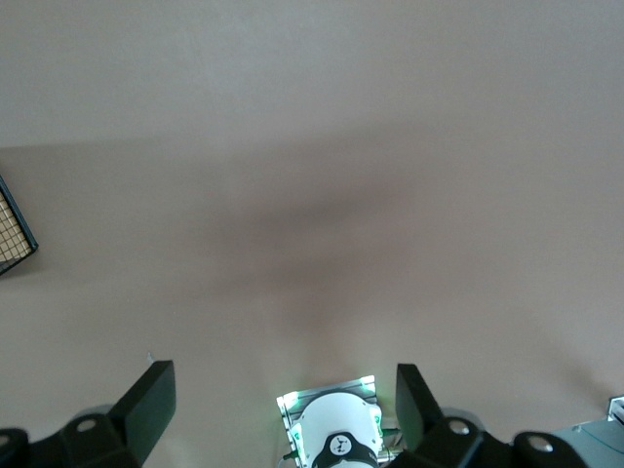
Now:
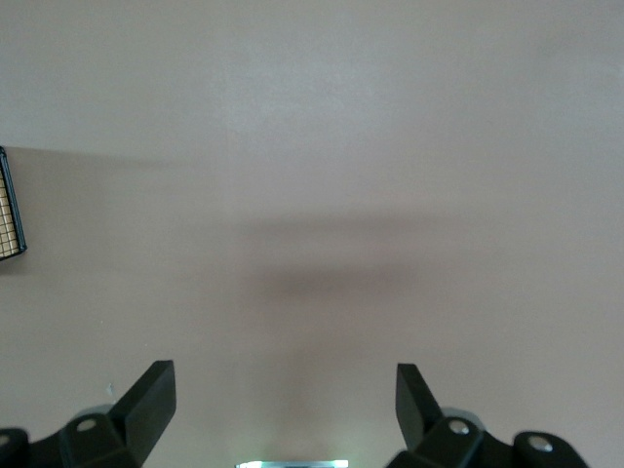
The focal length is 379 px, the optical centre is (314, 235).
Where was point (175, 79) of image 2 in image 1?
[146, 49]
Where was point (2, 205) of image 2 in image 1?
[3, 208]
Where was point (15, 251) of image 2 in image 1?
[28, 250]
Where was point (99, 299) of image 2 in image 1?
[121, 280]
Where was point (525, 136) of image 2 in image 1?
[500, 51]
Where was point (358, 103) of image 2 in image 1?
[335, 45]
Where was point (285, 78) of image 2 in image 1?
[258, 30]
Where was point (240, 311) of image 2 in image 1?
[256, 266]
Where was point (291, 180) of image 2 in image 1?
[282, 134]
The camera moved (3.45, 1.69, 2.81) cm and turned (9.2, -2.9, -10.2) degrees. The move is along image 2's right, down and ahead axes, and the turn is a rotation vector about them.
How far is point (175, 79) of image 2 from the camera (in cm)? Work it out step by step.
Same point in image 1: (146, 49)
Lens distortion: small
Corrected for the turn = (146, 49) rotated by (-9.2, 2.9, 10.2) degrees = (206, 100)
Shift in x = 206 - 175 = 31 px
Pixels from centre = 206 - 314 = -108 px
Depth = (focal length * move right - pixels from centre * move ahead) / shift = (379 * 3.45 - (-108) * 2.81) / 31 = (1307.55 - (-303.48)) / 31 = 1611.03 / 31 = 52.0 cm
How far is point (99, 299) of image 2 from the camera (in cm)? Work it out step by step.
Same point in image 1: (121, 280)
Lens distortion: small
Corrected for the turn = (121, 280) rotated by (-9.2, 2.9, 10.2) degrees = (130, 307)
Shift in x = 130 - 99 = 31 px
Pixels from centre = 130 - 314 = -184 px
Depth = (focal length * move right - pixels from centre * move ahead) / shift = (379 * 3.45 - (-184) * 2.81) / 31 = (1307.55 - (-517.04)) / 31 = 1824.59 / 31 = 58.9 cm
